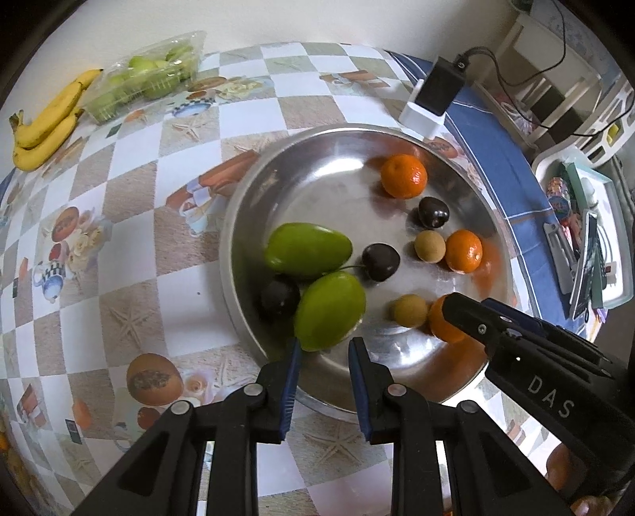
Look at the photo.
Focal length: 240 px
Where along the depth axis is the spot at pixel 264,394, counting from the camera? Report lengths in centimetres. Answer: 7.2 centimetres or so.
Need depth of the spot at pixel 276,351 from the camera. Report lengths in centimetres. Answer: I'd say 13.3 centimetres.
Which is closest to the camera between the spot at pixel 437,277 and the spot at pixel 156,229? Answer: It's the spot at pixel 156,229.
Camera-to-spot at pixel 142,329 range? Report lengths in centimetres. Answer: It's about 14.3 centimetres away.
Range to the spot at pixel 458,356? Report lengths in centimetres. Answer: Around 16.6 centimetres.
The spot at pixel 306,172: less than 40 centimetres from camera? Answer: yes
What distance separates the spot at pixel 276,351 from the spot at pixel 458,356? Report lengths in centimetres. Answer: Roughly 14.0 centimetres.
